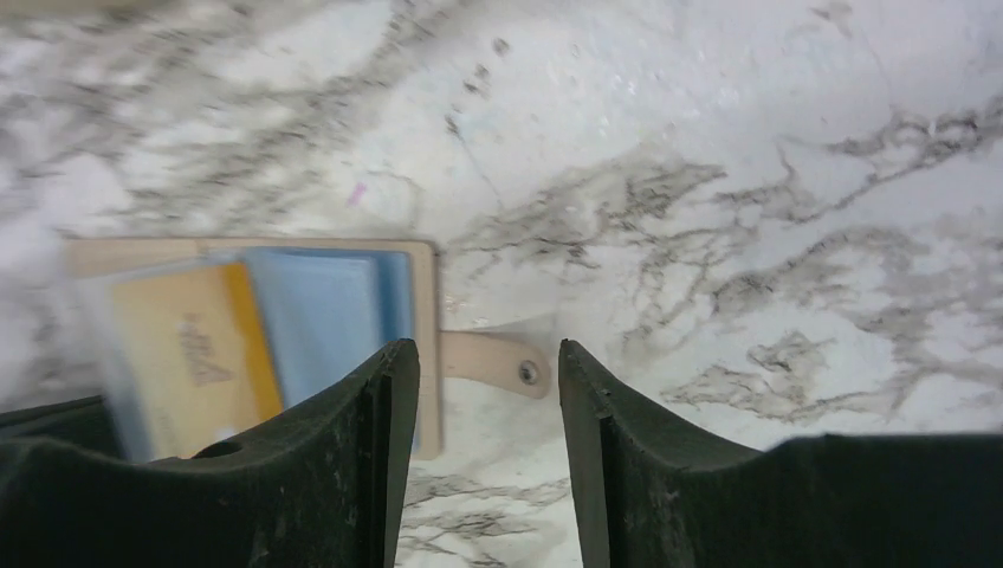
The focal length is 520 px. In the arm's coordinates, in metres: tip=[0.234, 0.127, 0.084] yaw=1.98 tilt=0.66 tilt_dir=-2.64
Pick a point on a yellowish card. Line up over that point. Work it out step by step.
Yellowish card: pixel (186, 312)
Going straight down, the gripper lands at: (505, 293)
Gap right in the picture ~ -0.146 m
Gap up in the picture ~ -0.009 m
Picture right, in the arm's axes = (cos(yaw), sin(yaw)) = (cos(1.98), sin(1.98)) = (-0.398, 0.917)
Picture up, in the arm's axes = (-sin(yaw), cos(yaw)) = (-0.917, -0.398)
Move = gap right * picture right + gap up * picture up = -0.146 * (-0.398, 0.917) + (-0.009) * (-0.917, -0.398) = (0.066, -0.130) m
New position = tip + move = (0.234, 0.127) + (0.066, -0.130) = (0.300, -0.003) m
Length of the move = sqrt(0.066**2 + (-0.130)**2) = 0.146 m
Already lined up (within 0.02 m)? 0.146 >= 0.02, so no
